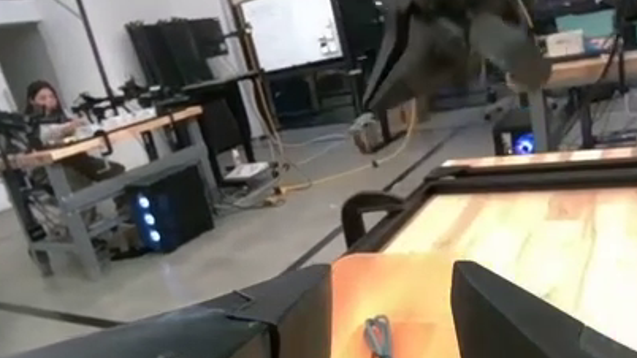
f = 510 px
Input: Say the depth of the surface at 15,19. Give it in centimeters. Reply in plain English.
Output: The surface at 15,19 is at a depth of 453 centimeters.
Input: Say the depth of the surface at 156,72. Give it in centimeters. Reply in plain English.
Output: The surface at 156,72 is at a depth of 452 centimeters.
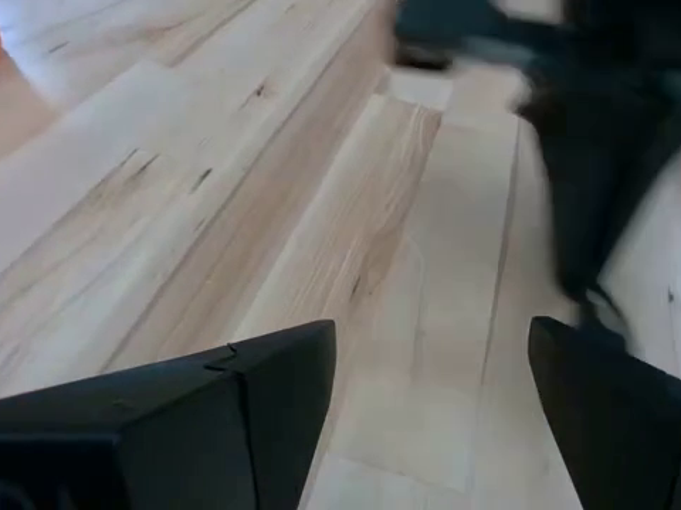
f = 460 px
Input: Say the depth of the surface at 189,401. Give it in centimeters. Reply in plain English.
Output: The surface at 189,401 is at a depth of 5 centimeters.
Input: Say the depth of the surface at 456,184. Give it in centimeters. Reply in plain English.
Output: The surface at 456,184 is at a depth of 23 centimeters.
